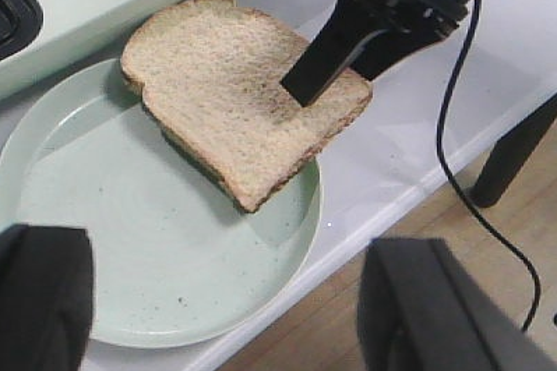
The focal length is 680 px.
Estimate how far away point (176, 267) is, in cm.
38.0
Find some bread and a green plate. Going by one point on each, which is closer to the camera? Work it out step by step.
Bread: at (207, 62), depth ≈ 42.4 cm
Green plate: at (187, 264), depth ≈ 38.1 cm
Depths: 38.1 < 42.4
Closer: green plate
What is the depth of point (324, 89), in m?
0.38
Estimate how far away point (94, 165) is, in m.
0.41
